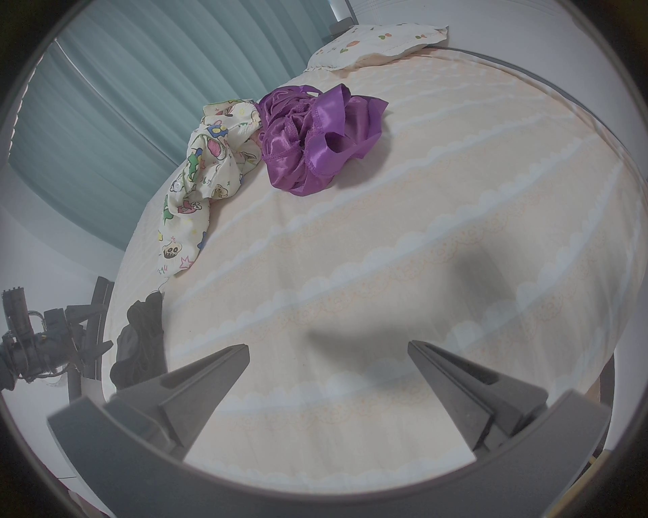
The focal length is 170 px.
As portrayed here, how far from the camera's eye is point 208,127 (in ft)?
0.631

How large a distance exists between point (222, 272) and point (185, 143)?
5.438ft

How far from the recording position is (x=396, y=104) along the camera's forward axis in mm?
213

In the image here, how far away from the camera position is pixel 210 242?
0.247m

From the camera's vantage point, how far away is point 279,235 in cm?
18.7

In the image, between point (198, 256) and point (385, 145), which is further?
point (198, 256)

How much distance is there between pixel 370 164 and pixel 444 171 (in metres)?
0.079

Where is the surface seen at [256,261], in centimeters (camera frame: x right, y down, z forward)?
(-7.4, 0.2, 18.6)

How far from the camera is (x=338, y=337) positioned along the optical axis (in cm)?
12.1

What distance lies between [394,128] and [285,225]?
7.56 inches

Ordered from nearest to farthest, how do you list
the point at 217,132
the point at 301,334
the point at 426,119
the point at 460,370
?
the point at 460,370
the point at 301,334
the point at 426,119
the point at 217,132

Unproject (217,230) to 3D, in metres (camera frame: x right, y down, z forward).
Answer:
(-0.169, -0.047, 0.252)

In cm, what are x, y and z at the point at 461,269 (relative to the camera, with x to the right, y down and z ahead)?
(9.7, 0.7, 10.4)

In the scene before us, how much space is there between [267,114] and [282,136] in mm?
116

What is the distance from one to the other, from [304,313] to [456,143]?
9.47 inches

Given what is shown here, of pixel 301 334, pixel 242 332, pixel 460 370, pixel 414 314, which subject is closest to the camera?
pixel 460 370

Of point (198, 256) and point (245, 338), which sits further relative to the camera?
point (198, 256)

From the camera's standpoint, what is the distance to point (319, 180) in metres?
0.178

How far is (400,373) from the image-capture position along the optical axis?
3.73 inches

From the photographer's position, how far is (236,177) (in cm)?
25.7

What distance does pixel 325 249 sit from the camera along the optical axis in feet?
0.514

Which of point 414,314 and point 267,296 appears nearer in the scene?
point 414,314

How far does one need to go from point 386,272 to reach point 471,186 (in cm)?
11.4
